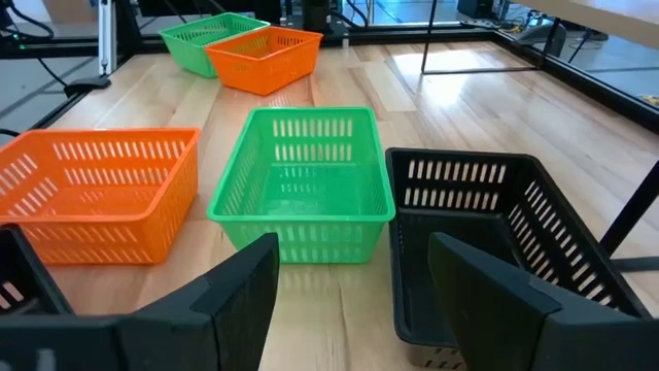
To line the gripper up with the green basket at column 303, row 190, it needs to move 33mm to the left.
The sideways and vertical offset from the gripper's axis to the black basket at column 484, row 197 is 113mm to the right and 45mm down.
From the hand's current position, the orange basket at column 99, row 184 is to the left.
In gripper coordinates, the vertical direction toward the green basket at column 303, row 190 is down.
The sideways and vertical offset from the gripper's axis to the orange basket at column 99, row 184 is 219mm to the left and 49mm down.
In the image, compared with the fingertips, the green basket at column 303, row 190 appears higher.
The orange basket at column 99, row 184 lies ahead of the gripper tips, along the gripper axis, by 186mm.
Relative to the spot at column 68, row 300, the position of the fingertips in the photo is higher.
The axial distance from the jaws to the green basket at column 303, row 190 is 188mm.
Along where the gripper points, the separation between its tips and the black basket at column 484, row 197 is 148mm.
